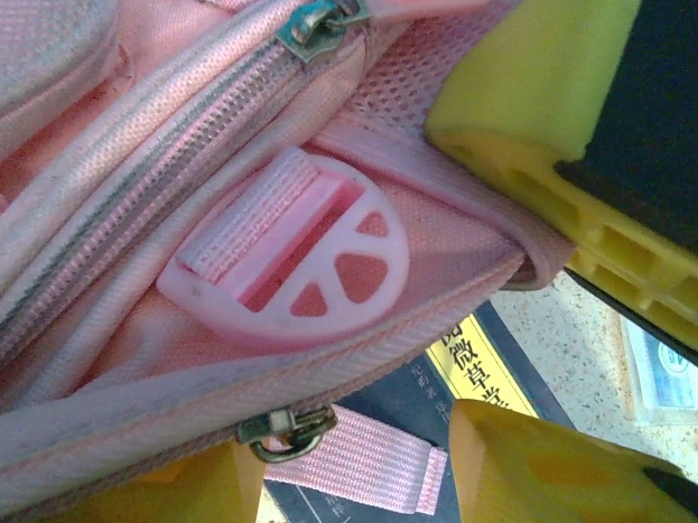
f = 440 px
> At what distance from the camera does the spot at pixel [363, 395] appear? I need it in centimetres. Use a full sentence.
The spot at pixel [363, 395] sits 18.6 centimetres from the camera.
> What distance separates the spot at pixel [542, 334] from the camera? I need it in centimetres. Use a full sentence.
Looking through the camera, the spot at pixel [542, 334] is about 24.0 centimetres away.
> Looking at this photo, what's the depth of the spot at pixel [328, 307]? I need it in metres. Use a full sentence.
The distance between the lens and the spot at pixel [328, 307] is 0.062 metres.
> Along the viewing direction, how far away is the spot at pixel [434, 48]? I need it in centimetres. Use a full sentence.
From the lens, the spot at pixel [434, 48] is about 8.8 centimetres away.
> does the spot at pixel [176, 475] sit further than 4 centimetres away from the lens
Yes
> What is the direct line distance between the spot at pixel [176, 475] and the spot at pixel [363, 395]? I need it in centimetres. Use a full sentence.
From the spot at pixel [176, 475] to the spot at pixel [363, 395] it is 13.1 centimetres.
